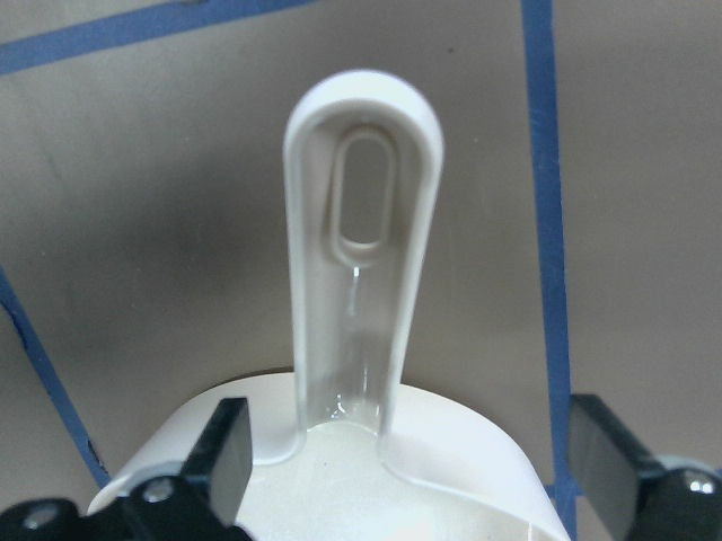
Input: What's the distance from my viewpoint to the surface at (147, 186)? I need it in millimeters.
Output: 211 mm
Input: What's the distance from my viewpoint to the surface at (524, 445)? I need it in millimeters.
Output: 250 mm
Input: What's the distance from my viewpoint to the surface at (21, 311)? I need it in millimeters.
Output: 241 mm
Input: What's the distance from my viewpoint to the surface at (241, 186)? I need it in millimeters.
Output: 208 mm
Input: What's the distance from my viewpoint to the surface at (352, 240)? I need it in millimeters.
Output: 214 mm
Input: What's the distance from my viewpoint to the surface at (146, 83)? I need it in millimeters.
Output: 195 mm
